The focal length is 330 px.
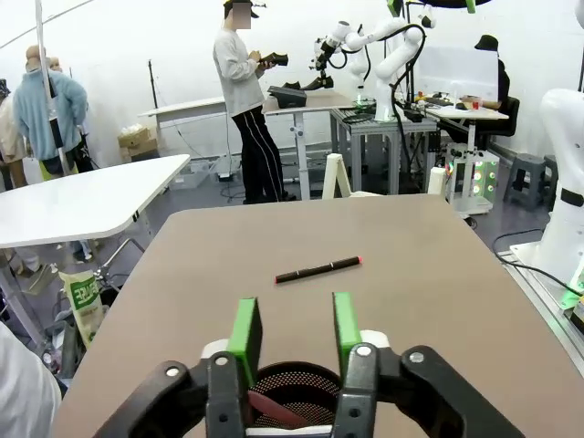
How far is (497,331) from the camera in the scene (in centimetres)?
33.8

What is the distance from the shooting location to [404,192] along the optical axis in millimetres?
2394

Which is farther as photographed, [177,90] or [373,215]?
[177,90]

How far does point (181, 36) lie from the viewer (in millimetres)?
3227

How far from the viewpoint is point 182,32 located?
126.20 inches

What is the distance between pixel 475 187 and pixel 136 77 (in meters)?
3.85

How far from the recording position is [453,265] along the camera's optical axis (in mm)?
465

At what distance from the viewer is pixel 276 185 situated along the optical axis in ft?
8.63

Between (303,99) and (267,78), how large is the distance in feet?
5.92

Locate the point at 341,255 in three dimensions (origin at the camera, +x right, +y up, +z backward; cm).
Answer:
(7.7, -4.6, -52.0)

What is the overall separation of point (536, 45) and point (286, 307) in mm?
3392

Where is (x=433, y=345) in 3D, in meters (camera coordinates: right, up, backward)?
(0.161, -0.136, -0.338)

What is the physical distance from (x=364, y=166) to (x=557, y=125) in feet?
7.75

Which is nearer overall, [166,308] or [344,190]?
[166,308]

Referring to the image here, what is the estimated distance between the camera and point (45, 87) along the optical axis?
4.083ft

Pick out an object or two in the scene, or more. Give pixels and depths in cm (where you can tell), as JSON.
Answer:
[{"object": "reddish-brown pen", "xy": [274, 411]}, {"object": "holder", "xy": [289, 390], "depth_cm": 23.3}]

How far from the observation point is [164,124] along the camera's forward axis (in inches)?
140.50

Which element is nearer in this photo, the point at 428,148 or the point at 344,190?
the point at 344,190
